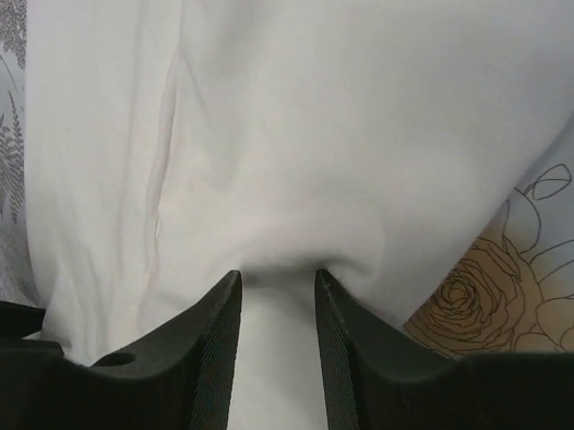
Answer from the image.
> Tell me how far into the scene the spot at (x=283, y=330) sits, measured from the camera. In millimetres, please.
Roughly 170 millimetres
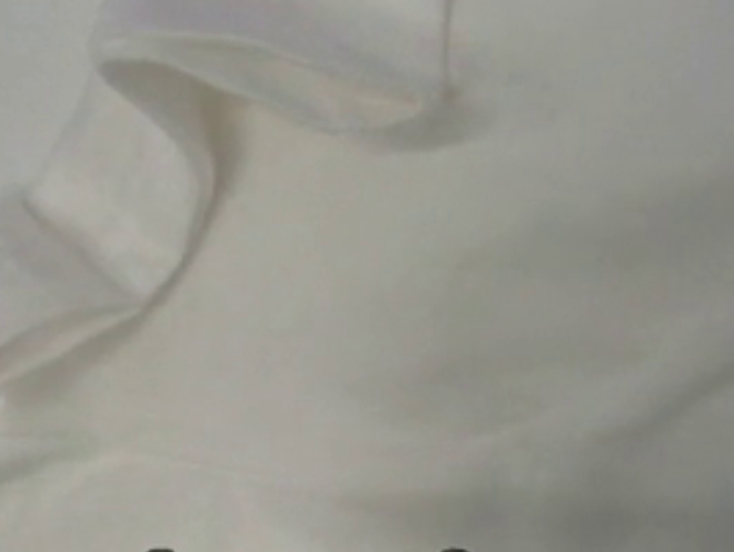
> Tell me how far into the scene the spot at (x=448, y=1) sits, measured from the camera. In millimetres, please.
Roughly 206 millimetres
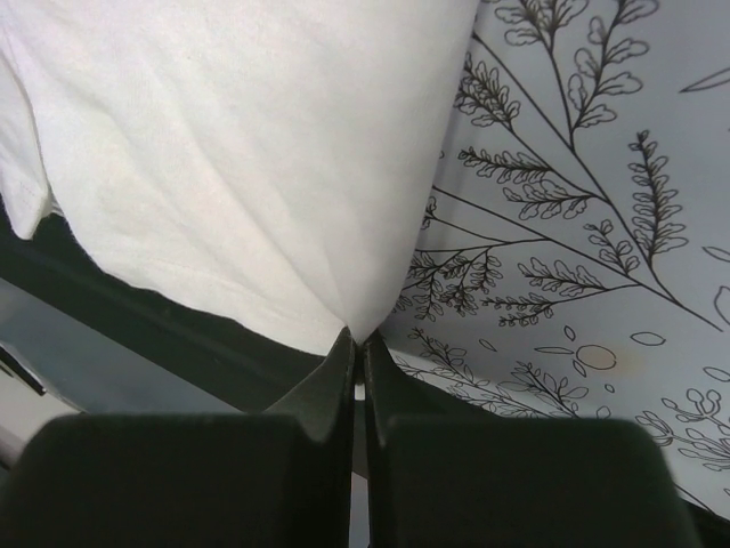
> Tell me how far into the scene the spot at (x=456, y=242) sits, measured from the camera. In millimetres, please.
Roughly 106 millimetres
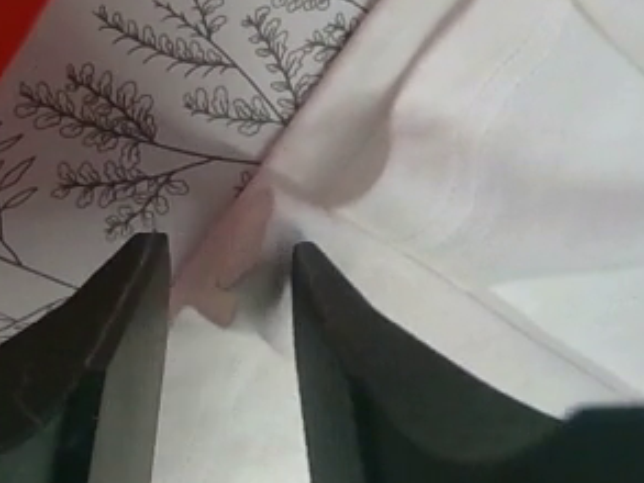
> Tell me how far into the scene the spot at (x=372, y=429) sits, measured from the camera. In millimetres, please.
Roughly 74 millimetres
